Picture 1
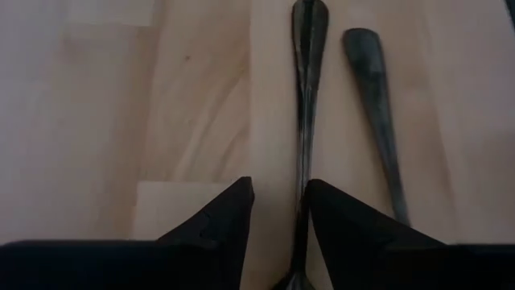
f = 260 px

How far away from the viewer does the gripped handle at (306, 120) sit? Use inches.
Approximately 4.6 in
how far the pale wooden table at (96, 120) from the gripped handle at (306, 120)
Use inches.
Approximately 3.5 in
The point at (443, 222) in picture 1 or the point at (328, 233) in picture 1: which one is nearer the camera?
The point at (328, 233) in picture 1
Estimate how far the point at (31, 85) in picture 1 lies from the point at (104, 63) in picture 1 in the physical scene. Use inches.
Approximately 1.2 in
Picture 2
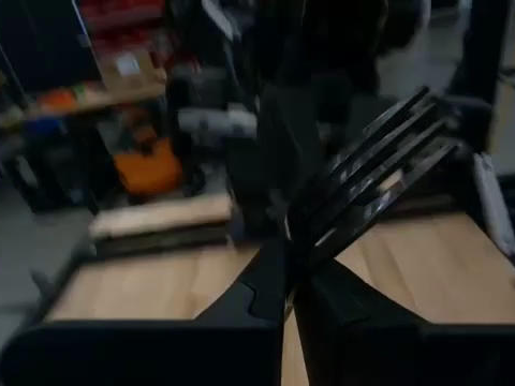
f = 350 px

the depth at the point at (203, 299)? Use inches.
Approximately 21.3 in
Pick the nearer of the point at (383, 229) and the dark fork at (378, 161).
The dark fork at (378, 161)
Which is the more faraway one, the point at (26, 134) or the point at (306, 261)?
The point at (26, 134)
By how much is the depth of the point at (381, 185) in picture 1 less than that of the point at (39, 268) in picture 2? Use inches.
83.0 in
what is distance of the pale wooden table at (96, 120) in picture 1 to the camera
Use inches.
Approximately 4.3 in
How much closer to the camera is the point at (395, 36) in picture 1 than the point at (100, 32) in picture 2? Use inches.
140.1 in
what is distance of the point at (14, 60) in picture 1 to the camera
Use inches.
Approximately 4.3 in
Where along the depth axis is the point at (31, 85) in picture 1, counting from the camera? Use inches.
Approximately 4.3 in
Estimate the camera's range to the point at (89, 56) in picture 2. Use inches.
Approximately 154.8 in
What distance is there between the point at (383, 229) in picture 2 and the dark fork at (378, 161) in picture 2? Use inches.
Approximately 21.3 in
